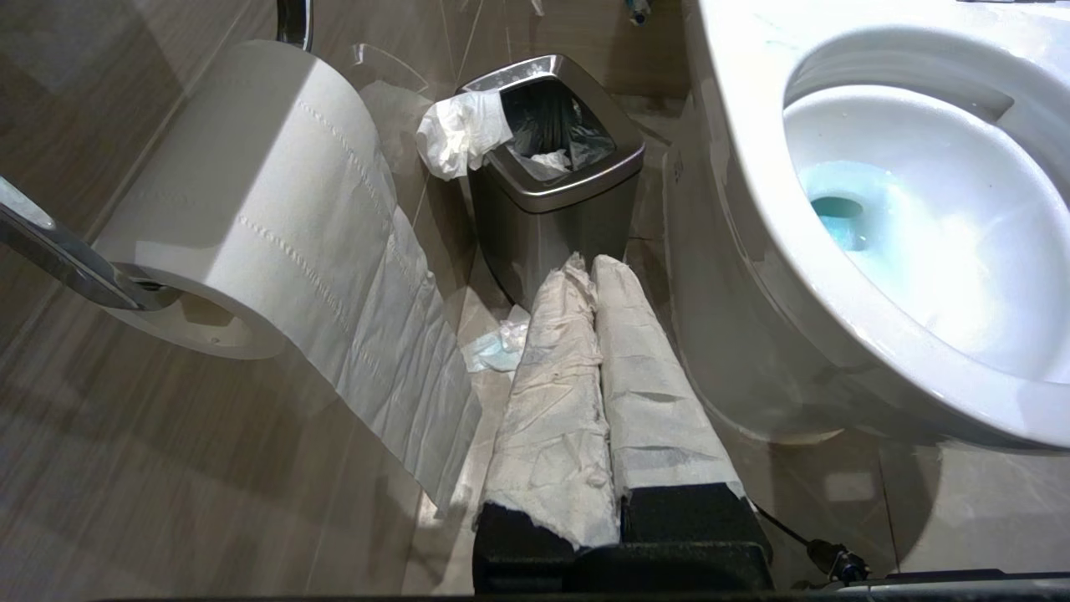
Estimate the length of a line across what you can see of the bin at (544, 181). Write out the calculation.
True size ≈ 21.6 cm
Edges: (471, 192), (640, 167)
Apparent size = √((640 − 471)² + (192 − 167)²) = 171 px
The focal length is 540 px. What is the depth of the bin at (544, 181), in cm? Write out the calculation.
Distance from the camera = focal length × true size / apparent size = 540 × 21.6 / 171 = 68.2 cm
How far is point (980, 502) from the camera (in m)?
0.699
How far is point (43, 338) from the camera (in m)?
0.206
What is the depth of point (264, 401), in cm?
35.5
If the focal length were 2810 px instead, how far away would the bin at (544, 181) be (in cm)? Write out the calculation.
Distance from the camera = focal length × true size / apparent size = 2810 × 21.6 / 171 = 354.9 cm
